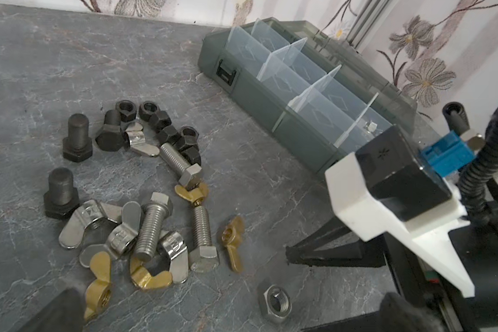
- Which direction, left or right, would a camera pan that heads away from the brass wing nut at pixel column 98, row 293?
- Right.
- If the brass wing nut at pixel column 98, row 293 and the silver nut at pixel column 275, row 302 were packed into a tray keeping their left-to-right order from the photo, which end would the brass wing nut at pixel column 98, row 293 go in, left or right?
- Left.
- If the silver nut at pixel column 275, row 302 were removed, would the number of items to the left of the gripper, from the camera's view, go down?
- No.
